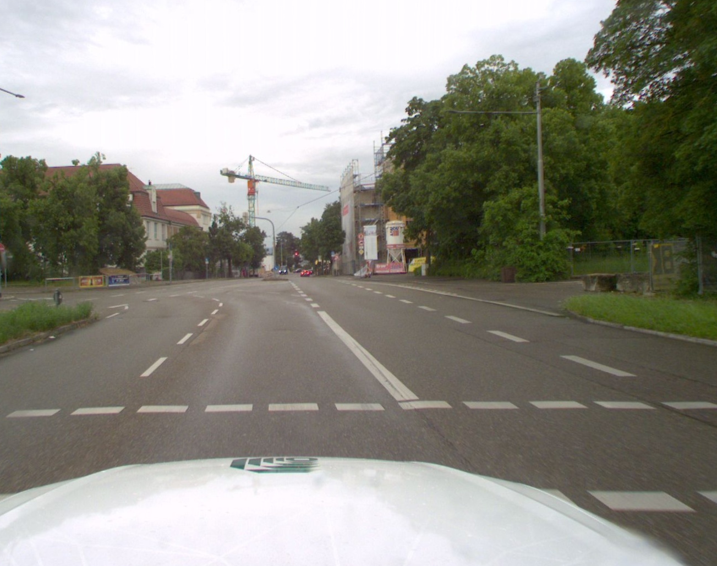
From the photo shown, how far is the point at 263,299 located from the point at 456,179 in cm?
1804

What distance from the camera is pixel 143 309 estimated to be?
59.5 feet

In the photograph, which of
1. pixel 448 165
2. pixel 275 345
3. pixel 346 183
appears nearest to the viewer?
pixel 275 345

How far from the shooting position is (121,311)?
17329mm

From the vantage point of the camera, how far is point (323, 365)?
25.9 feet

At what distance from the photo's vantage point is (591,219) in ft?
128

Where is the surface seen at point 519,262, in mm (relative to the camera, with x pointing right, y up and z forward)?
(8450, 1146, 31166)

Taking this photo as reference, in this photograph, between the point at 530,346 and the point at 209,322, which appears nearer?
the point at 530,346

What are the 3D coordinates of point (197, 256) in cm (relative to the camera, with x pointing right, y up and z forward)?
(-2384, 382, 7498)

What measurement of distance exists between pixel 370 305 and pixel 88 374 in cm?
1183

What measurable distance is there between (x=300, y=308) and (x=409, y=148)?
96.7ft

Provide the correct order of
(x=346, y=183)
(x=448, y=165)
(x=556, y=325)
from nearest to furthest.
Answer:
(x=556, y=325) < (x=448, y=165) < (x=346, y=183)

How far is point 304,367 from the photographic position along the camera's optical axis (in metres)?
7.71

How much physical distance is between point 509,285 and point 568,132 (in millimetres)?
12363

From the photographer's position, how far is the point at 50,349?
976 cm

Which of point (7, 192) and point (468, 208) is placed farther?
point (7, 192)

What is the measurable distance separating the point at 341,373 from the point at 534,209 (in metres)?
26.7

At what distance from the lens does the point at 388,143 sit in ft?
142

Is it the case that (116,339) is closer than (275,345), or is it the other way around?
(275,345)

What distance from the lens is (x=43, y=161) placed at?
50.7m

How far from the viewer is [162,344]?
9789 mm

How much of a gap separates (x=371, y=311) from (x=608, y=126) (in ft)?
94.5

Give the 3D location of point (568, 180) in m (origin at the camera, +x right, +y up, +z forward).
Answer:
(13.71, 6.96, 38.79)
